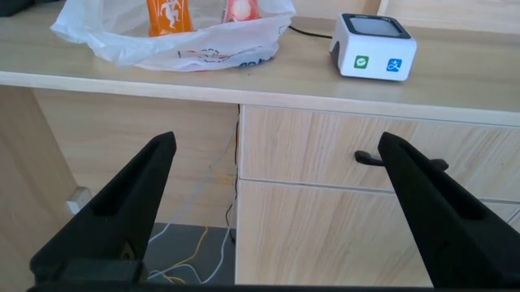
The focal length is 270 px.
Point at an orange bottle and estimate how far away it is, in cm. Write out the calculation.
Pixel: (169, 15)
Endpoints: (149, 18), (189, 16)
Apparent span = √((189 − 149)² + (18 − 16)²) = 40 px
Actual span ≈ 5.5 cm
Distance from the camera = focal length × actual span / apparent span = 270 × 5.5 / 40 = 37.1 cm
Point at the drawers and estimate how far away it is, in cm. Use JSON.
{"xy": [355, 165], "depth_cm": 39.0}
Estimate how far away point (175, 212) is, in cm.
116.5
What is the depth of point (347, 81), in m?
0.365
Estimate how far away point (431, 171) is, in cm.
10.3
